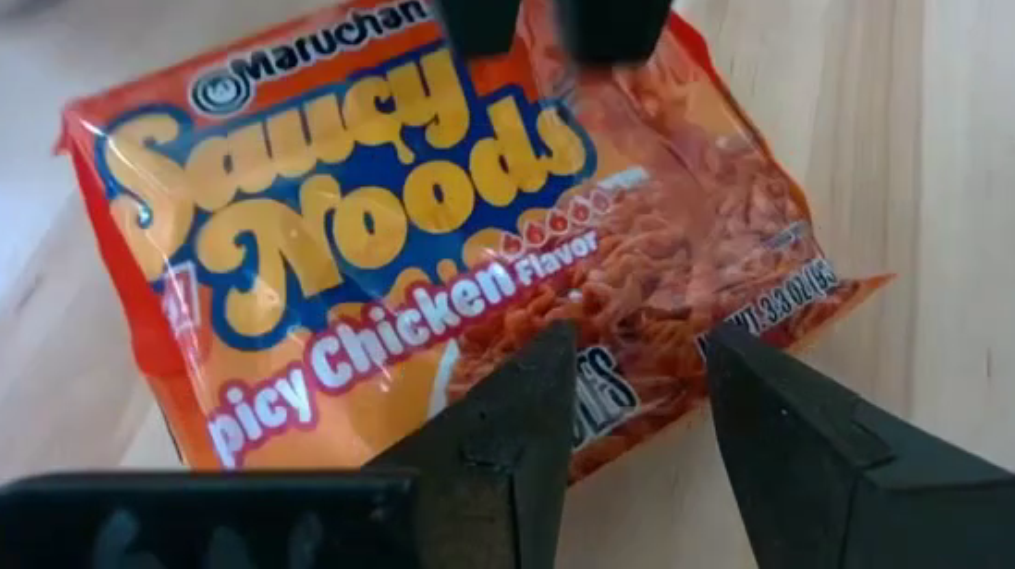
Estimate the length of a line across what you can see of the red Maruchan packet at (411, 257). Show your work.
Real span ≈ 12.5 cm
Edges: (138, 359), (755, 131)
Span in the image = sqrt((755 - 138)^2 + (359 - 131)^2) = 658 px
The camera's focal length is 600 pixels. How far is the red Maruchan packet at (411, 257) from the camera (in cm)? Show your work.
Depth = focal length * real span / span in the image = 600 * 12.5 / 658 = 11.4 cm
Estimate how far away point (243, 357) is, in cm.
10.0
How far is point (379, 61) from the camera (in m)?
0.121
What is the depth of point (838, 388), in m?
0.077
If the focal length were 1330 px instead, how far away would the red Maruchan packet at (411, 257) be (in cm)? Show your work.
Depth = focal length * real span / span in the image = 1330 * 12.5 / 658 = 25.3 cm
